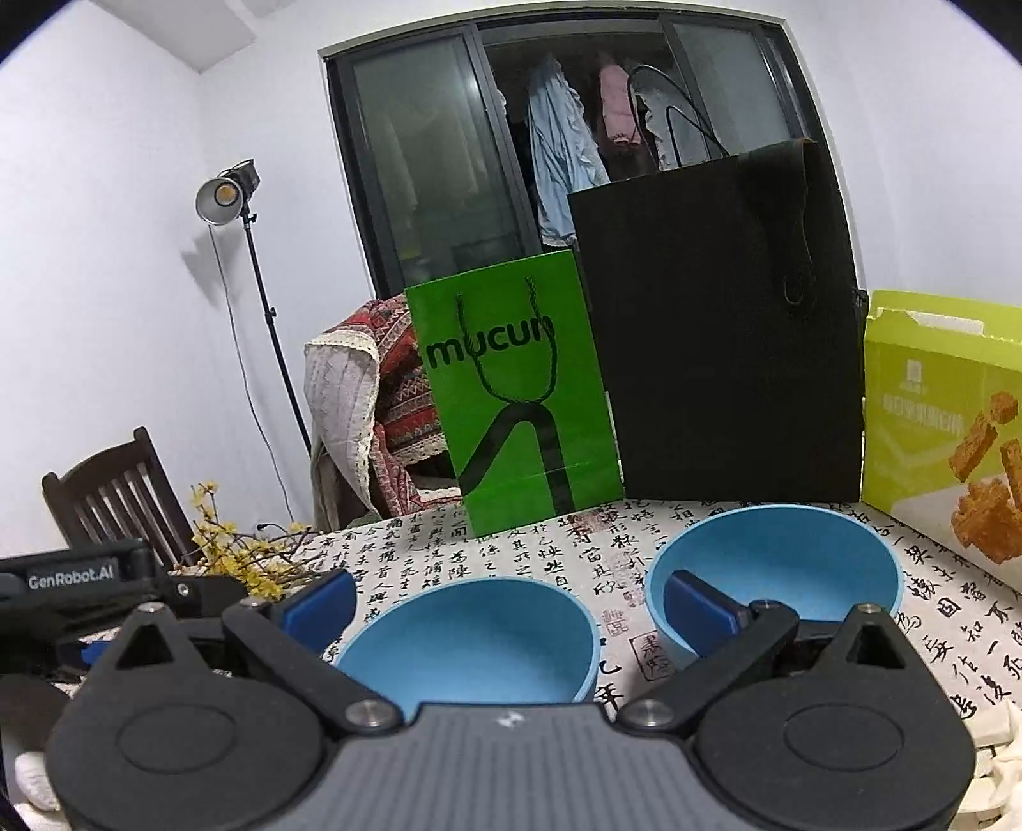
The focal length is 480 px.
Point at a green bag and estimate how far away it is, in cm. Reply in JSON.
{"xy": [505, 335], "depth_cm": 46.1}
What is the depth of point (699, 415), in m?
0.440
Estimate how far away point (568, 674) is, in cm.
25.8
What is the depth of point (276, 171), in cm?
150.3
